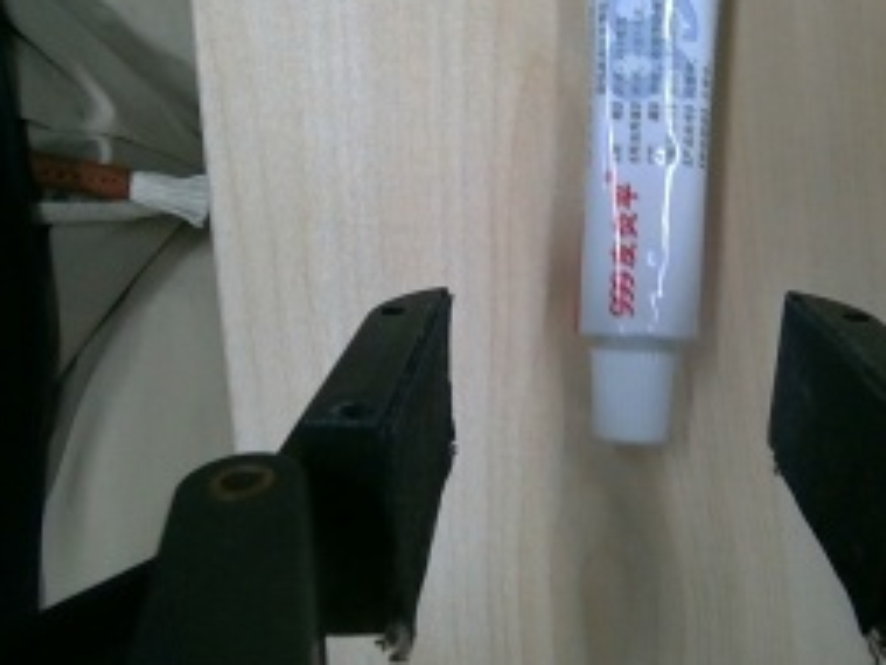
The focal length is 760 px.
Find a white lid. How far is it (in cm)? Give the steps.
Position in the image: (628, 369)
Edge pixels: (633, 348), (633, 442)
Span in the image = 442 − 348 = 94 px
Real span ≈ 1.6 cm
Depth = focal length × real span / span in the image = 760 × 1.6 / 94 = 12.9 cm
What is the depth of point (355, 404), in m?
0.07
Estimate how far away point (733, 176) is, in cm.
14.4
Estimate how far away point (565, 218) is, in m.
0.15
